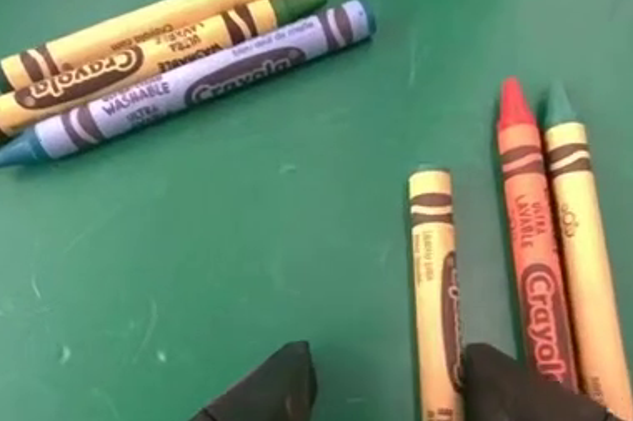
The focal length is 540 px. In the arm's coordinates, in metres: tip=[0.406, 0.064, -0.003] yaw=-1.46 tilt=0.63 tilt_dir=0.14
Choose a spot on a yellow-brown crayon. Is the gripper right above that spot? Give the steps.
Yellow-brown crayon: at (433, 335)
Going straight down, the gripper lands at: (387, 367)
Gap right in the picture: about 0.010 m
Gap up in the picture: about 0.006 m
Picture right, in the arm's axes = (cos(yaw), sin(yaw)) = (cos(-1.46), sin(-1.46)) = (0.111, -0.994)
Picture up, in the arm's axes = (-sin(yaw), cos(yaw)) = (0.994, 0.111)
Move = gap right * picture right + gap up * picture up = 0.010 * (0.111, -0.994) + 0.006 * (0.994, 0.111) = (0.007, -0.009) m
Goal = tip + move = (0.406, 0.064) + (0.007, -0.009) = (0.413, 0.055) m
Length of the move = sqrt(0.007^2 + (-0.009)^2) = 0.011 m
Lined up (within 0.02 m)? 0.011 < 0.02, so yes
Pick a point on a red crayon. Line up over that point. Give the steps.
Red crayon: at (532, 252)
Going straight down, the gripper lands at: (387, 367)
Gap right in the picture: about 0.030 m
Gap up in the picture: about 0.022 m
Picture right, in the arm's axes = (cos(yaw), sin(yaw)) = (cos(-1.46), sin(-1.46)) = (0.111, -0.994)
Picture up, in the arm's axes = (-sin(yaw), cos(yaw)) = (0.994, 0.111)
Move = gap right * picture right + gap up * picture up = 0.030 * (0.111, -0.994) + 0.022 * (0.994, 0.111) = (0.025, -0.027) m
Goal = tip + move = (0.406, 0.064) + (0.025, -0.027) = (0.431, 0.037) m
Length of the move = sqrt(0.025^2 + (-0.027)^2) = 0.037 m
Lined up before moving (within 0.02 m)? 0.037 >= 0.02, so no
